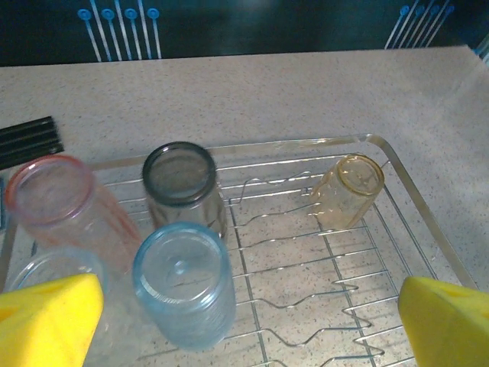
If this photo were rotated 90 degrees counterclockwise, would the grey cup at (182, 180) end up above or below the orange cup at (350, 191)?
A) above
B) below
B
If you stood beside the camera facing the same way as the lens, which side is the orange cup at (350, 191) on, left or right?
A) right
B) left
A
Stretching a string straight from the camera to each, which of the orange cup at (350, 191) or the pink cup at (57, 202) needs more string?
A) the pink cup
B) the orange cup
B
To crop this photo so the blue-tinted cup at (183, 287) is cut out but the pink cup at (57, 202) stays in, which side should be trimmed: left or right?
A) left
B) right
B
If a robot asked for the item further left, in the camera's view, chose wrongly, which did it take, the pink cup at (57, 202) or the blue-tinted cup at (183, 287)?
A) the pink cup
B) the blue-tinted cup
B
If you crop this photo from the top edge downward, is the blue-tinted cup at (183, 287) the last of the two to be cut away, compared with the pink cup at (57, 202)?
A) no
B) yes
B
